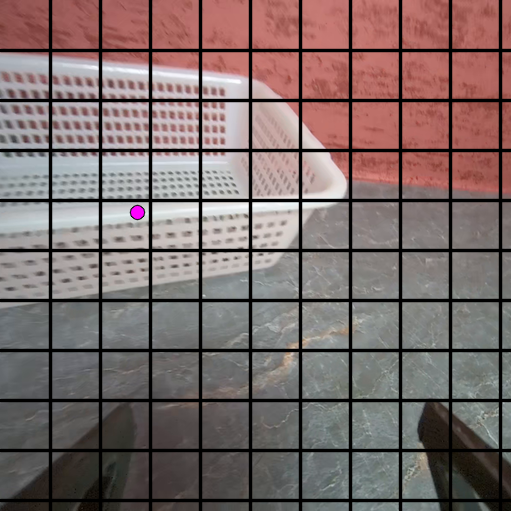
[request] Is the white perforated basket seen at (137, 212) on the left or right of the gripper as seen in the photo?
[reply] Left!
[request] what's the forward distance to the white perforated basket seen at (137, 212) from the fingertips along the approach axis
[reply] Looks like 3.6 inches.
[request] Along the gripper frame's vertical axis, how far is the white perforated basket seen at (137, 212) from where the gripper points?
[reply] Shift 1.4 inches up to line up.
